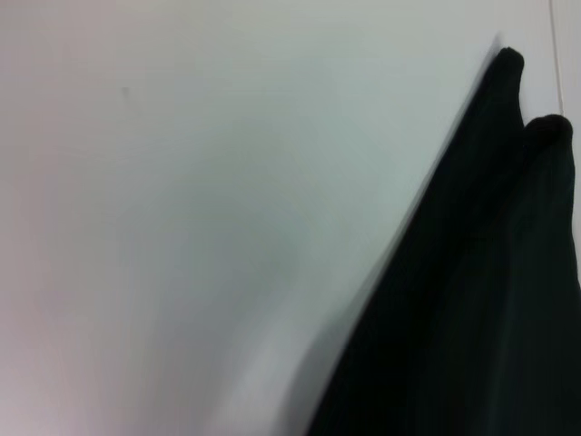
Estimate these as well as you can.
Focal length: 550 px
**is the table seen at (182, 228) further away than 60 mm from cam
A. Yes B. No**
A

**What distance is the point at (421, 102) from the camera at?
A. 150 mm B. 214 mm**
B

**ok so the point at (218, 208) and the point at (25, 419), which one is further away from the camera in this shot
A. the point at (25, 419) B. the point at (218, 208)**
B

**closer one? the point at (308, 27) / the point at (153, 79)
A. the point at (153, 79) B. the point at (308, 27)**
A

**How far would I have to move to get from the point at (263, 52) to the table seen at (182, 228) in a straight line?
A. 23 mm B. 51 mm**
B

